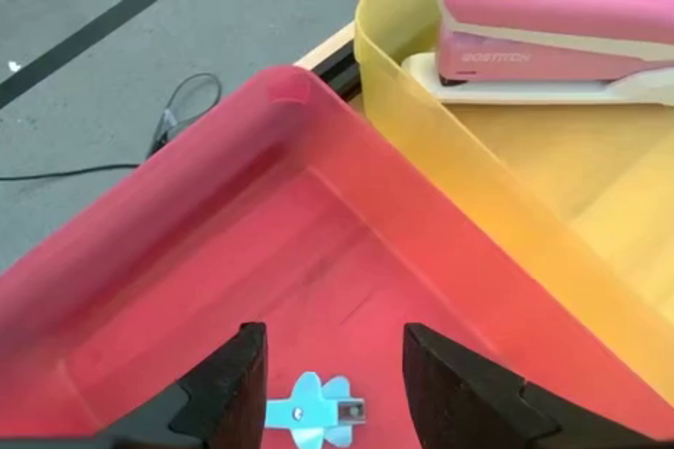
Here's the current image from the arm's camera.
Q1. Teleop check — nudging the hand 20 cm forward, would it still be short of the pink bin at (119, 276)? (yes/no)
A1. No.

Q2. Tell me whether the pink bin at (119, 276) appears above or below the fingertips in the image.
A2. Above.

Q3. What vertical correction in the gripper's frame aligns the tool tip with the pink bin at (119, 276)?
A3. 2.9 cm down.

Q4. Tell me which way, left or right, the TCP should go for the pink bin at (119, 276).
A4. left

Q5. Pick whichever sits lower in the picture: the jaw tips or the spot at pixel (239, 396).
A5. The spot at pixel (239, 396).

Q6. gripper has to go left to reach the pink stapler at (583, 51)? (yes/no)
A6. No.

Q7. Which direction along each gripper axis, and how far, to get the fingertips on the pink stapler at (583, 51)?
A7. 12.6 cm to the right / 7.6 cm up / 14.6 cm forward.

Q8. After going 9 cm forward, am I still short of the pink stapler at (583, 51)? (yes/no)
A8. Yes.

